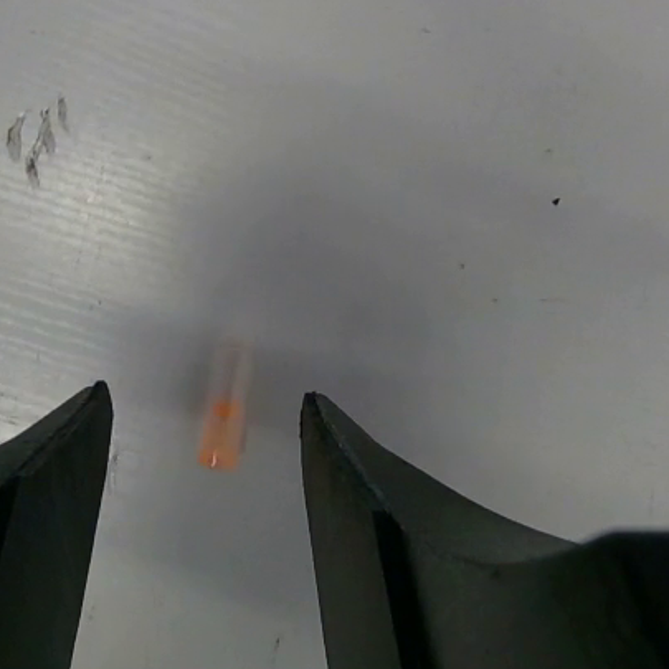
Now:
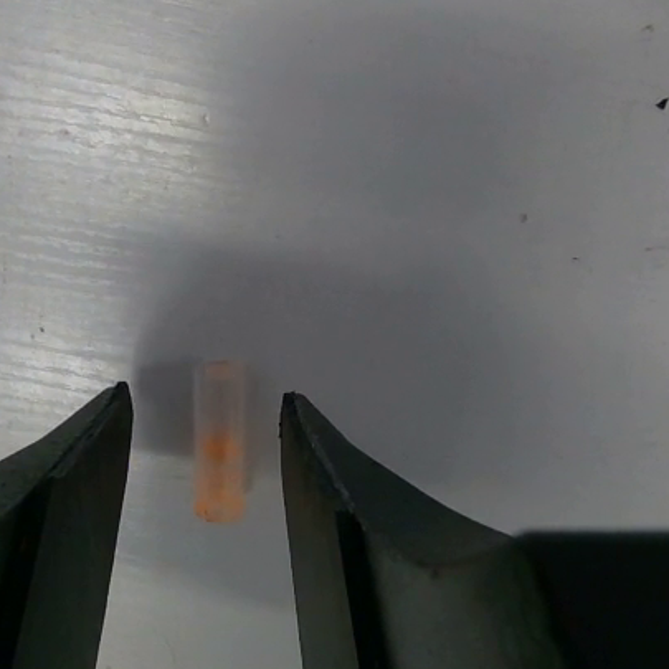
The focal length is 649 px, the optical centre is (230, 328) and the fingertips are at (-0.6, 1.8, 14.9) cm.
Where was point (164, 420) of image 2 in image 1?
[181, 385]
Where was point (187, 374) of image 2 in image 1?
[205, 349]
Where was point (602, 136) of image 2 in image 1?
[516, 217]
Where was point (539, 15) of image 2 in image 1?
[480, 133]
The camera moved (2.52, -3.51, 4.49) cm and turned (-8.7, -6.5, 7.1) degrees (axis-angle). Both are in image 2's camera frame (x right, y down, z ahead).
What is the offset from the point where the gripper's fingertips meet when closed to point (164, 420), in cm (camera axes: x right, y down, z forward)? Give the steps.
Same point in image 1: (181, 385)
Lens distortion: small
With the camera's turn undone = (181, 385) rotated by (8.7, 6.5, -7.1) degrees = (256, 287)
Disparity in y = 287 − 420 = -133 px
Pixels from centre = 287 − 328 = -41 px
Depth = (focal length × move down − pixels from centre × move ahead) / disparity = (649 × (-3.51) − (-41) × 4.49) / (-133) = (-2277.99 − (-184.09)) / (-133) = -2093.9 / (-133) = 15.7 cm
Right of the camera = (x − centre x) × depth / focal length = (164 − 230) × 15.7 / 649 = -1.6 cm
Down from the camera = (y − centre y) × depth / focal length = (420 − 328) × 15.7 / 649 = 2.2 cm
Offset = (right, down, depth) − fingertips = (-1.6, 2.2, 15.7) − (-0.6, 1.8, 14.9) = (-1.0, 0.4, 0.8) cm
If I closed now, would that point be between the fingertips? yes
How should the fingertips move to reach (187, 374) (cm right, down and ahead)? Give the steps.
Same point in image 1: (205, 349)
Lens distortion: small
With the camera's turn undone = (205, 349) rotated by (8.7, 6.5, -7.1) degrees = (275, 249)
Disparity in y = 249 − 374 = -125 px
Pixels from centre = 249 − 328 = -79 px
Depth = (focal length × move down − pixels from centre × move ahead) / disparity = (649 × (-3.51) − (-79) × 4.49) / (-125) = (-2277.99 − (-354.71)) / (-125) = -1923.28 / (-125) = 15.4 cm
Right of the camera = (x − centre x) × depth / focal length = (187 − 230) × 15.4 / 649 = -1.0 cm
Down from the camera = (y − centre y) × depth / focal length = (374 − 328) × 15.4 / 649 = 1.1 cm
Offset = (right, down, depth) − fingertips = (-1.0, 1.1, 15.4) − (-0.6, 1.8, 14.9) = (-0.4, -0.7, 0.5) cm
If I closed now, would that point be between the fingertips? maybe
